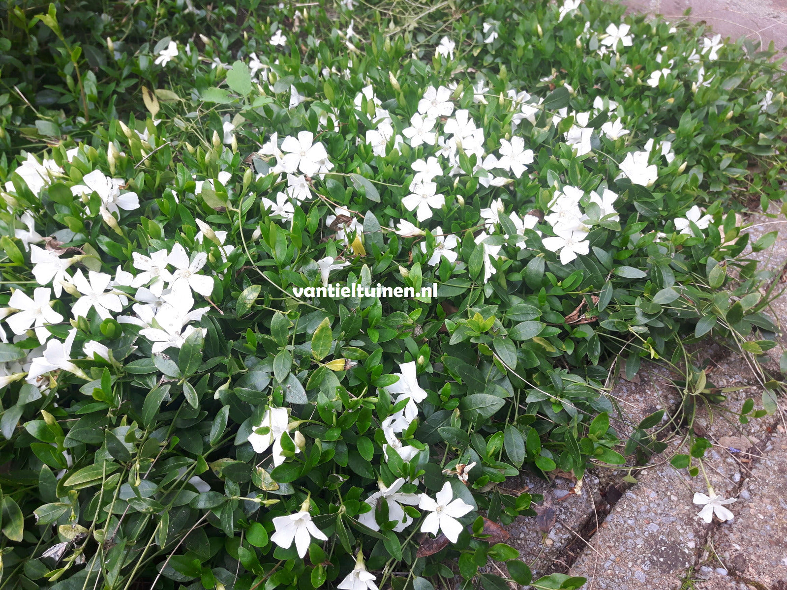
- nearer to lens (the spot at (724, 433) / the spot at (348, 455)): The spot at (348, 455).
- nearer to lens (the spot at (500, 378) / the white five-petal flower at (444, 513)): The white five-petal flower at (444, 513).
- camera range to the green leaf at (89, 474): 279 mm.
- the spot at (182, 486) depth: 280 mm.
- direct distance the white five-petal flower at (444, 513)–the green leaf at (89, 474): 170 mm.
